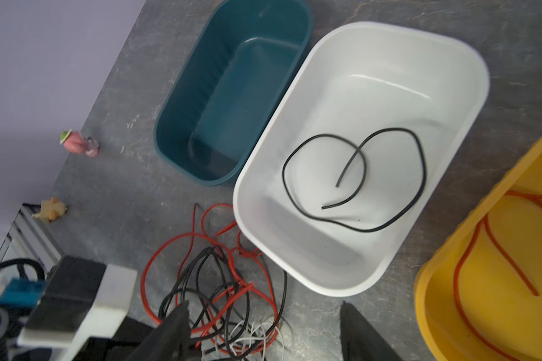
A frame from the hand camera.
### Moving the yellow tub at column 527, row 324 away from the photo's centre by pushing: which side is the pusher on, right or left?
Left.

### Suppose a half-photo thumbnail must exclude the part of the yellow tub at column 527, row 324. Which half, left or right, should it show?
Left.

